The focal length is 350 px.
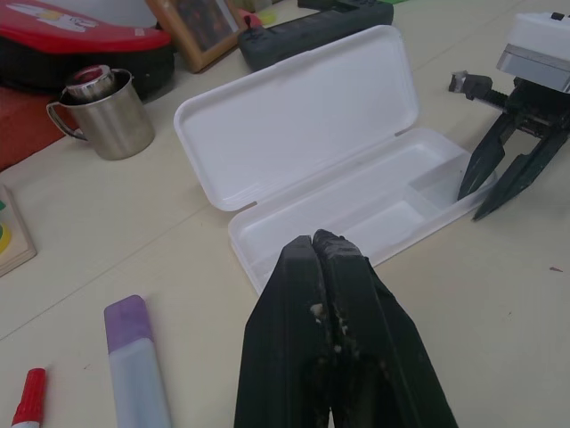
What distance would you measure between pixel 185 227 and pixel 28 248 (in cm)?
14.4

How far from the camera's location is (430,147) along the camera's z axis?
1.057ft

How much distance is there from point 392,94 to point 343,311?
0.302 metres

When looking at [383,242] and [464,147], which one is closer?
[383,242]

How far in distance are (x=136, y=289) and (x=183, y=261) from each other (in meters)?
0.041

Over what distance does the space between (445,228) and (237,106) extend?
183 millimetres

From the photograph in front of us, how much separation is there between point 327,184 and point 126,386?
0.210 m

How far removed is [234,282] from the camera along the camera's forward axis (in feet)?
0.874

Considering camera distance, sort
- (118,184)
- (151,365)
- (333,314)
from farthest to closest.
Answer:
(118,184) → (151,365) → (333,314)

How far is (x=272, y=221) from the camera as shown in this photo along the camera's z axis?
0.974ft

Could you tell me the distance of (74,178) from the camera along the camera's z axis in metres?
0.400

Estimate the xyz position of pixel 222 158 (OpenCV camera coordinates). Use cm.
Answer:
(-5.0, -4.7, 28.5)

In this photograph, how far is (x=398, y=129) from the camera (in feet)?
1.094

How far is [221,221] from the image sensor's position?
30.8 cm

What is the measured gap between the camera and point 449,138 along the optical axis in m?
0.331

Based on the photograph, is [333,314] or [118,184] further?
[118,184]

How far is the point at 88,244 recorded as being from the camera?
1.055 ft

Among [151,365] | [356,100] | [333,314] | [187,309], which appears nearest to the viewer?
[333,314]

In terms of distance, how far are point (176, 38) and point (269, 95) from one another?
0.323 meters

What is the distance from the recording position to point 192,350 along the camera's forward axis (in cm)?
23.7

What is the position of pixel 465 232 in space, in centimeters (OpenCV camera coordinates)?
(12.8, 1.2, 24.9)

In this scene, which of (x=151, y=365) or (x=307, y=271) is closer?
(x=307, y=271)

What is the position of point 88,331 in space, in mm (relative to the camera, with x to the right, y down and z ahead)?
(-145, 85, 259)
